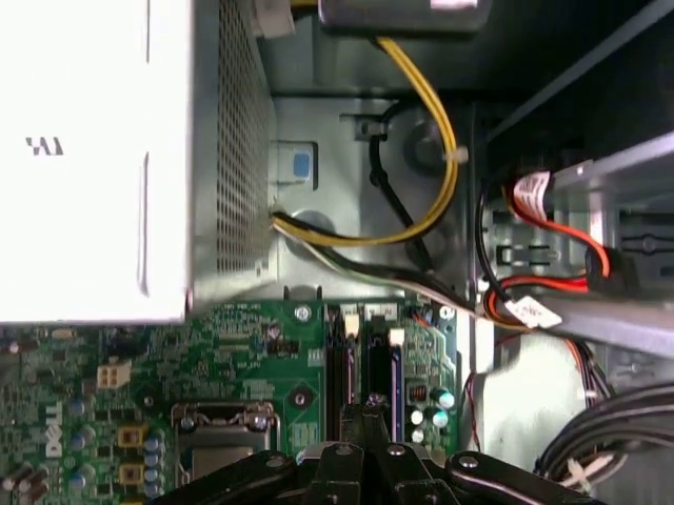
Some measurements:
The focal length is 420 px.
> How far back from the lens is the spot at pixel 448,228?
roughly 22.6 cm
> Estimate how far from the lens the spot at pixel 214,260 is.
roughly 8.5 cm
> Let me know the depth of the spot at pixel 409,479.
roughly 8.8 cm
> Compared with the spot at pixel 127,335, is the spot at pixel 256,25 closer to the camera?
yes
